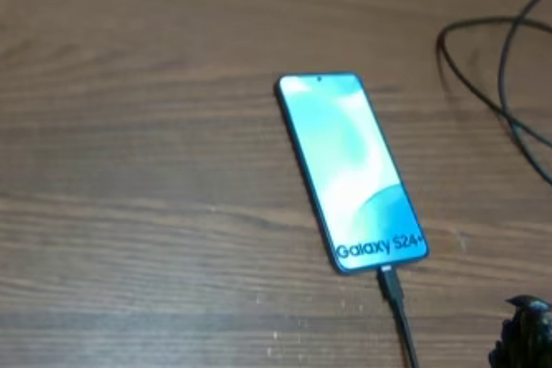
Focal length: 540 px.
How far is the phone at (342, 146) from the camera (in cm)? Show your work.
Real size: about 15.5 cm
Endpoints: (318, 74), (383, 264)
Apparent size = sqrt((383 - 318)^2 + (264 - 74)^2) = 201 px
Depth = focal length * real size / apparent size = 540 * 15.5 / 201 = 41.6 cm
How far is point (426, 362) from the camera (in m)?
0.348
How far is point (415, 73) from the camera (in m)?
0.477
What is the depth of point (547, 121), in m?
0.493
